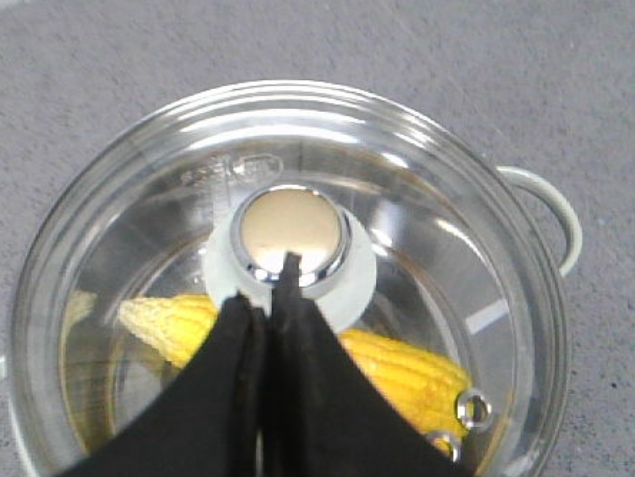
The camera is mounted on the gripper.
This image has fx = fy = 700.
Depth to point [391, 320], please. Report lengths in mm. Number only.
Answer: 382
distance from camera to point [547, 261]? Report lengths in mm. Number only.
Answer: 326
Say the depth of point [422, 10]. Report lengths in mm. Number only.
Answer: 608
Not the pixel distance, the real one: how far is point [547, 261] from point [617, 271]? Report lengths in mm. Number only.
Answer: 185
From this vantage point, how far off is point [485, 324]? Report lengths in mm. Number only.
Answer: 342
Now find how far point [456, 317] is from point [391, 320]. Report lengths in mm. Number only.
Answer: 38
